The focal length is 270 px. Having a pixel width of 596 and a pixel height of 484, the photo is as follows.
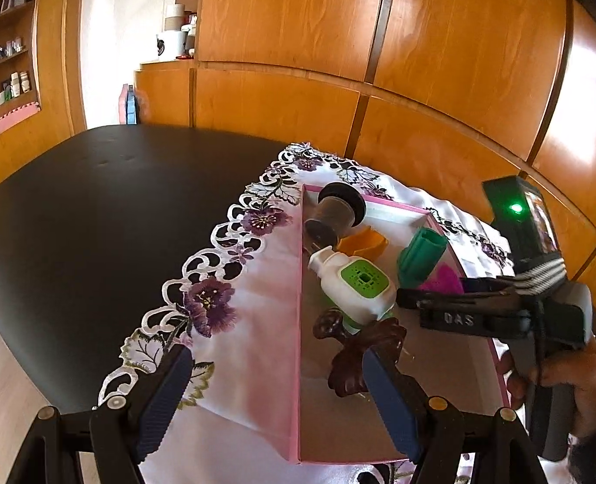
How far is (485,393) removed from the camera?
0.570ft

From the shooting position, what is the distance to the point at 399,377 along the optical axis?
0.08m

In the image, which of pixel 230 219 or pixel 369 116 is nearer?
pixel 230 219

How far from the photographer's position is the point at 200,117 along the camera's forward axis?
57.7cm

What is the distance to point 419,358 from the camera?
0.666ft

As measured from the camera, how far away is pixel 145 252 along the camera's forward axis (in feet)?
0.82

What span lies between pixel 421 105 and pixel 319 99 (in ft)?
0.67

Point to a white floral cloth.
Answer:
[253,302]

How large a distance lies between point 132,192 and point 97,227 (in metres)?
0.08

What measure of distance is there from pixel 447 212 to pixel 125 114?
0.88 meters

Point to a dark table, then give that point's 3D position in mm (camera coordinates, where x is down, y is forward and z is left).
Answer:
(96, 215), at (-46, 287, 269)

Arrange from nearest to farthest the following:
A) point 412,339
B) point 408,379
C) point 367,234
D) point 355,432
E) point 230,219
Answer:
1. point 408,379
2. point 355,432
3. point 412,339
4. point 367,234
5. point 230,219

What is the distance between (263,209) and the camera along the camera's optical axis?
1.089ft

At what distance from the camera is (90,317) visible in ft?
0.59

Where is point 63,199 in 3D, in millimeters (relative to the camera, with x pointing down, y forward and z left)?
(-85, 307, 373)

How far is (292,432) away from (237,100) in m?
0.60

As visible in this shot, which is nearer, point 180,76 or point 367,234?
point 367,234

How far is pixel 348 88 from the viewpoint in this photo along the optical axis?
1.515 ft

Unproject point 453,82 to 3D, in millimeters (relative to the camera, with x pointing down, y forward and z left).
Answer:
(-312, 380, -299)
